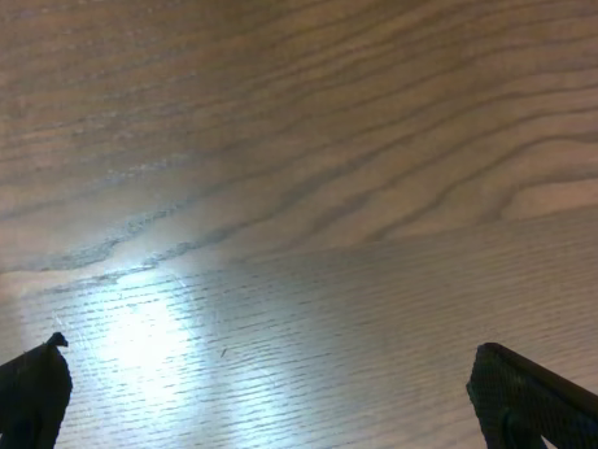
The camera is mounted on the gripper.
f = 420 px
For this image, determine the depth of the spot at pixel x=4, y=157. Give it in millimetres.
approximately 205 mm

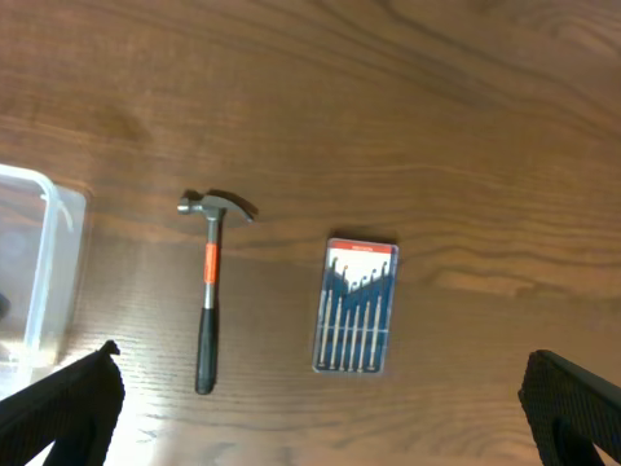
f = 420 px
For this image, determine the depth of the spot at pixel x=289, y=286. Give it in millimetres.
approximately 409 mm

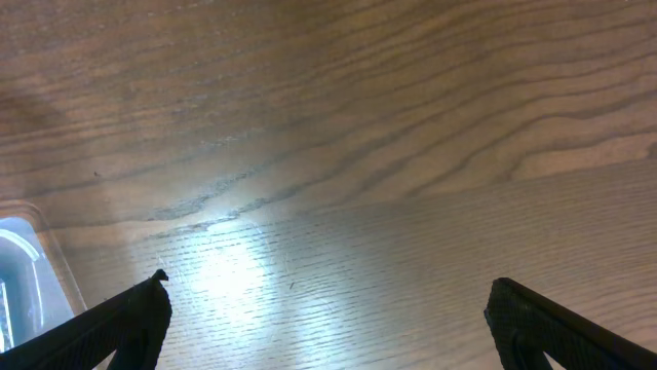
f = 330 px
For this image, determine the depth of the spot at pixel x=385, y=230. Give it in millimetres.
approximately 248 mm

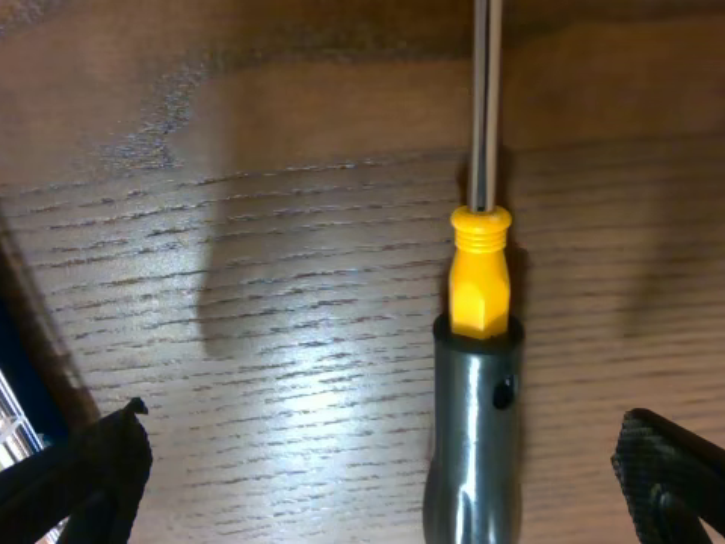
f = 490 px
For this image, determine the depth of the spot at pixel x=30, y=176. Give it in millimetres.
approximately 97 mm

